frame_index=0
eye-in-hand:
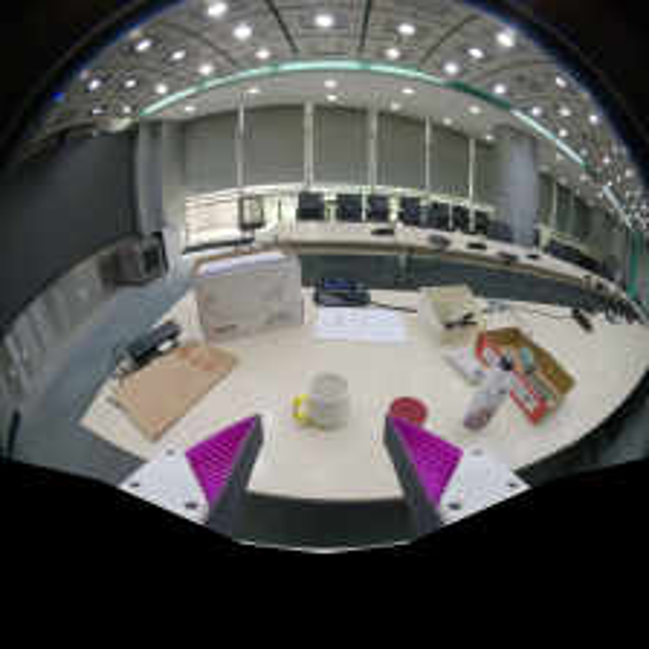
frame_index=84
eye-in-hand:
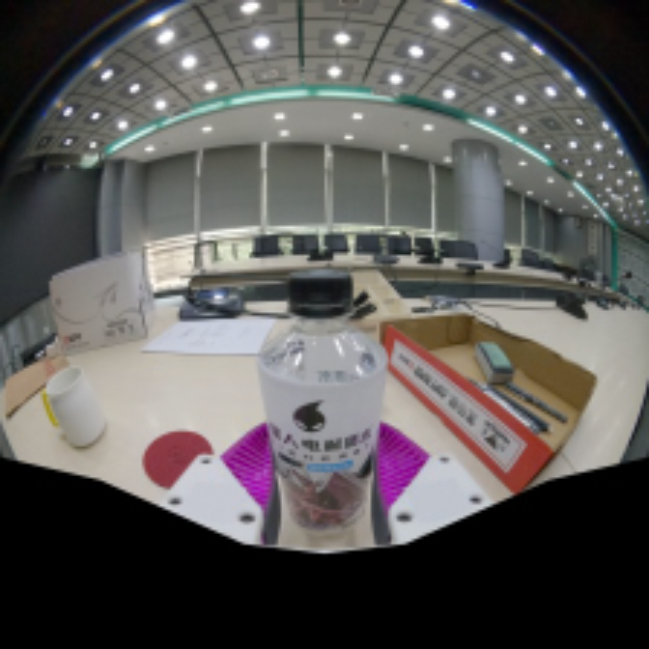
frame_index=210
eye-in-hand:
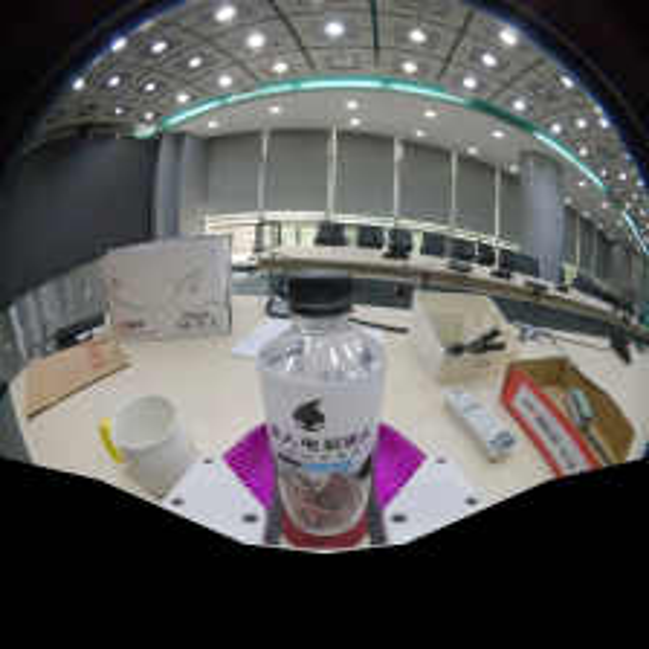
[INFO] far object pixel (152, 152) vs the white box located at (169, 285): pixel (152, 152)
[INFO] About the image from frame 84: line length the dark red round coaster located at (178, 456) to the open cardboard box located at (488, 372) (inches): 17
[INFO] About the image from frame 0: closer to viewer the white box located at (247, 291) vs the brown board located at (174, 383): brown board
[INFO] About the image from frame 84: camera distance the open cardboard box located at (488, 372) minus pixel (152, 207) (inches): -142
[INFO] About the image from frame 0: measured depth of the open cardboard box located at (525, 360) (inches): 23
